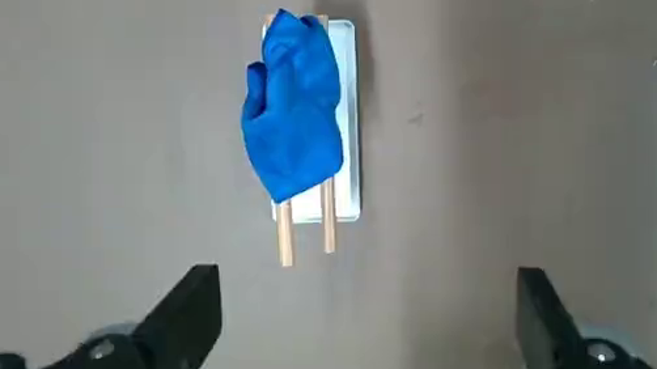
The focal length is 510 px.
Tell me how wide the blue rag is.

8 centimeters

longest dimension the blue rag

16 centimeters

Give me the depth of the blue rag.

43 centimeters

